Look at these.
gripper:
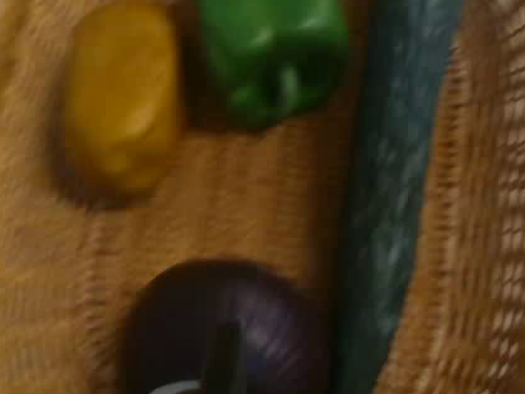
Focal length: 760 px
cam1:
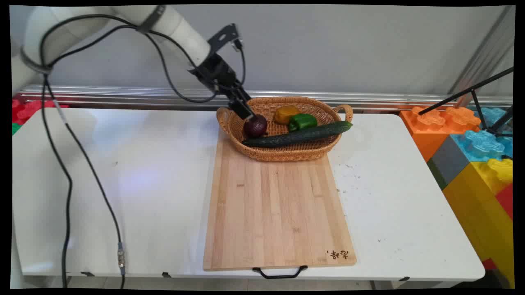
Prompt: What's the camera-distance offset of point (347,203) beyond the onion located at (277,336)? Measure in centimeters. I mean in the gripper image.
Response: 5.0 centimetres.

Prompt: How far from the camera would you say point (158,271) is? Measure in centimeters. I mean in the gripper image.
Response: 34.1 centimetres.

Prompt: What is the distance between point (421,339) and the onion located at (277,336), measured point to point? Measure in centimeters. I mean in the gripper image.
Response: 8.7 centimetres.

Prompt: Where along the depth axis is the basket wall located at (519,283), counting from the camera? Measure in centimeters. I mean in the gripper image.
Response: 31.7 centimetres.

